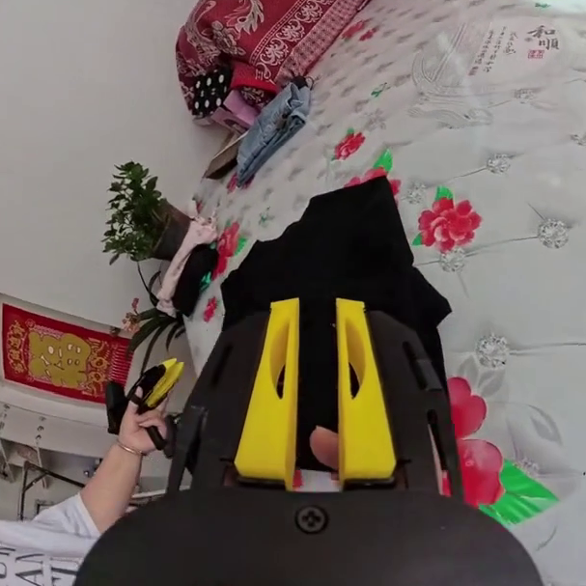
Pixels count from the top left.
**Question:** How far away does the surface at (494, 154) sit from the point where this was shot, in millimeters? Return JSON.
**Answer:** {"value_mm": 267}

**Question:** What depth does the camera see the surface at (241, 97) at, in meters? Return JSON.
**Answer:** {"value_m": 0.948}

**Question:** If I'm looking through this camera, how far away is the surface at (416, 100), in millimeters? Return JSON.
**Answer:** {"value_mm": 409}

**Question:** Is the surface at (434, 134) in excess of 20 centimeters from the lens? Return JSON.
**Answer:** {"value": true}

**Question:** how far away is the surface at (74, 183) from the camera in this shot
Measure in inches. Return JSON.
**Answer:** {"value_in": 44.7}

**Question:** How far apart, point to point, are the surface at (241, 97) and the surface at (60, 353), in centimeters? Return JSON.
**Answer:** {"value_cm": 212.3}

